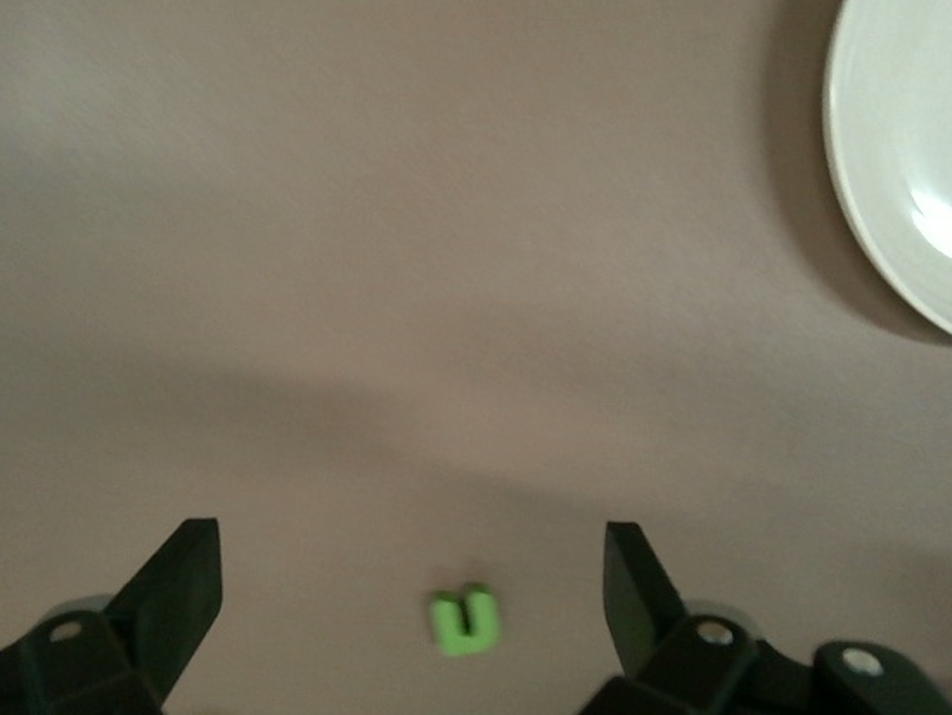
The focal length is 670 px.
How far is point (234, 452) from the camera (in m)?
0.255
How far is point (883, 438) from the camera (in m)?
0.271
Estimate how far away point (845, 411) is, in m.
0.269
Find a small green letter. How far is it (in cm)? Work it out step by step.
Location: (466, 617)
Edge pixels: (431, 628), (497, 613)
Span in the image = sqrt((497 - 431)^2 + (628 - 613)^2) = 68 px
Real span ≈ 2.6 cm
Depth = focal length * real span / span in the image = 670 * 2.6 / 68 = 25.6 cm
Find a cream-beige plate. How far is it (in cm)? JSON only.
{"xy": [933, 109], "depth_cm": 24.4}
